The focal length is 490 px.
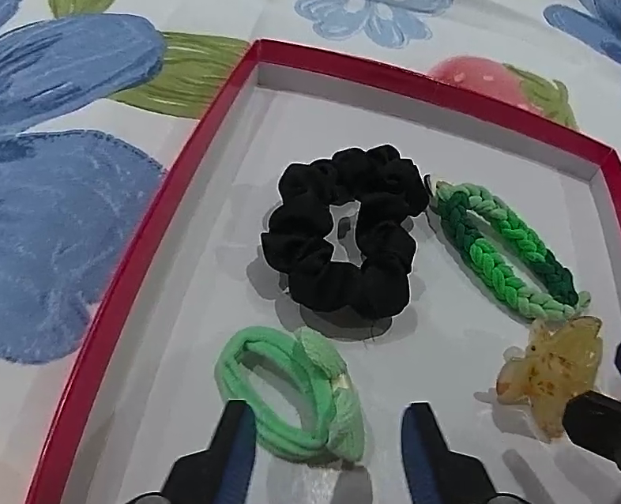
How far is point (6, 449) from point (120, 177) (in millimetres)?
110

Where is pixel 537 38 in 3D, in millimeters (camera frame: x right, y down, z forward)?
(170, -166, 318)

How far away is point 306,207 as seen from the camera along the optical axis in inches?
6.96

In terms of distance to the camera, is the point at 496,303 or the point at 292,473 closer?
the point at 292,473

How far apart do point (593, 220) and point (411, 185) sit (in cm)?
12.1

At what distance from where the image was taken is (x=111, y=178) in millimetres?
180

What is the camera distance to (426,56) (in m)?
0.288

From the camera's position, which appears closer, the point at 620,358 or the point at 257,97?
the point at 620,358

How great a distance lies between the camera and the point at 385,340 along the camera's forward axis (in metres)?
0.172

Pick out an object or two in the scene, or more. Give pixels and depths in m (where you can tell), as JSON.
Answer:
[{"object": "light green hair tie", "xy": [295, 397]}, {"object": "black scrunchie", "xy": [327, 277], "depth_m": 0.166}, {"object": "braided green hair tie", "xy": [457, 210]}, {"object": "red-rimmed tray", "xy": [145, 261], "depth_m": 0.155}]

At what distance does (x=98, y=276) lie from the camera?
0.157m

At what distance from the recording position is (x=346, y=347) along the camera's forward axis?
167 millimetres

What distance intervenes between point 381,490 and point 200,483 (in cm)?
7.4

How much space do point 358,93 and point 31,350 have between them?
0.648ft

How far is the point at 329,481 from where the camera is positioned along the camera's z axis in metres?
0.137

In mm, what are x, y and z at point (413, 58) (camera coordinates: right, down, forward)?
(64, -124, 287)

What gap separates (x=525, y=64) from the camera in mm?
296
